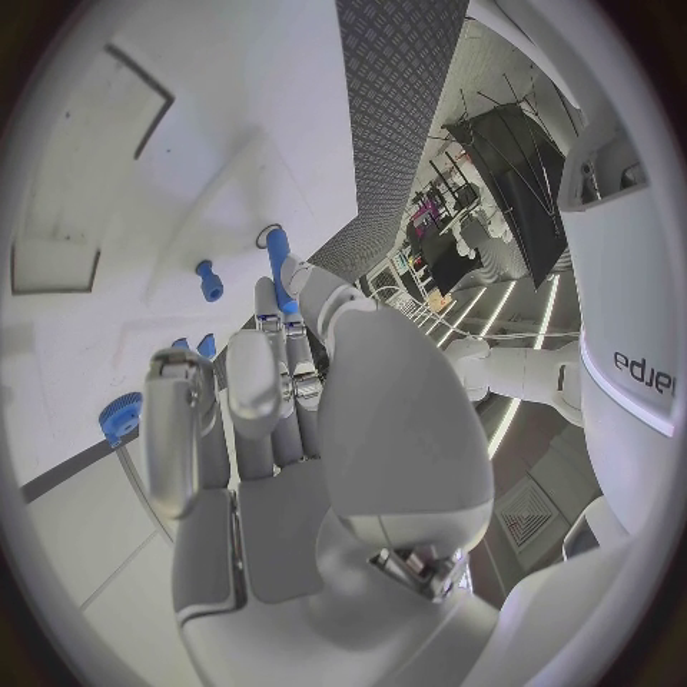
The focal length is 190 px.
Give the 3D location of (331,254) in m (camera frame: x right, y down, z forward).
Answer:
(-0.009, -0.106, 0.275)

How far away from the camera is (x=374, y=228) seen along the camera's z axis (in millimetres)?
306

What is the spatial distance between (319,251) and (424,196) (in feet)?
7.95

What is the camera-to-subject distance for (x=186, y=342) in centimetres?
14.9

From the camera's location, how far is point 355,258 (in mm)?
383

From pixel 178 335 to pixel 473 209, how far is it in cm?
281.5

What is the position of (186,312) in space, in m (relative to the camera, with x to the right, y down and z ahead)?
(-0.123, -0.020, 0.129)

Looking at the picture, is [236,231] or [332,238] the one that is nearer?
[236,231]

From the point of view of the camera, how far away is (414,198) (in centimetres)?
196.5

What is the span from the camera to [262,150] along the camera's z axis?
0.249ft

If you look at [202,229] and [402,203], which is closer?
[202,229]

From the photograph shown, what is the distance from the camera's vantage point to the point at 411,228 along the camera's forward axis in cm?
196.4

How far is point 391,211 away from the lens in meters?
0.29

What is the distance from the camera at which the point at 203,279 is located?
0.331ft

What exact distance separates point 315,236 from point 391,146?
0.11 metres

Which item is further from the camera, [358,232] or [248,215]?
[358,232]

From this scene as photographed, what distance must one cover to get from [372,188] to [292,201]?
0.372 feet

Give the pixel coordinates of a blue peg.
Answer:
(279, 264)
